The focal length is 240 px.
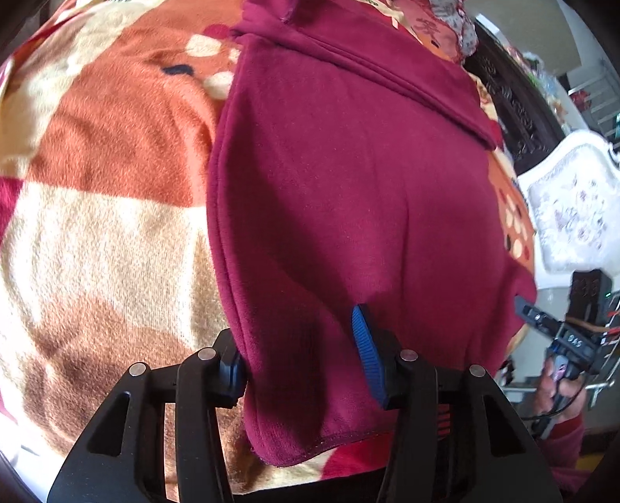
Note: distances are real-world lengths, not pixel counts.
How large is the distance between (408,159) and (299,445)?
22.1 cm

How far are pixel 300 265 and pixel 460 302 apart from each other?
148 mm

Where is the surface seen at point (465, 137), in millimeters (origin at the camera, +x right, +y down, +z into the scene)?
(211, -154, 250)

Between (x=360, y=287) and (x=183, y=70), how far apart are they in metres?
0.20

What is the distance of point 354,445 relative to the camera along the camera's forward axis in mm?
119

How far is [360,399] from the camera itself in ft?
0.36

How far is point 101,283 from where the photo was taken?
0.278 feet

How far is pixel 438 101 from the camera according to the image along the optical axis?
22.6cm

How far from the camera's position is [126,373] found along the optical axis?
5.9cm

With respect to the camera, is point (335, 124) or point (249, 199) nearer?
point (249, 199)

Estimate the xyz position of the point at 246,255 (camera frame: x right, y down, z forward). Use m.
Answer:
(-0.028, 0.002, 0.104)

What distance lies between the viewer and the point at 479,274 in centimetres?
19.8

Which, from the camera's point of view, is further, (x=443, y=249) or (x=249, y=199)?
(x=443, y=249)

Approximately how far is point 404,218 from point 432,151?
0.336 feet

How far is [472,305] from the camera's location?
0.18 m

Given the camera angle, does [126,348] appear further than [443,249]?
No

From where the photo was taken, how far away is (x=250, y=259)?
0.10 m

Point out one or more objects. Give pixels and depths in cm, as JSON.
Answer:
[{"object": "maroon garment", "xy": [348, 185], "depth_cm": 15.0}, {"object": "patterned blanket", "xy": [106, 240], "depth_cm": 9.0}]
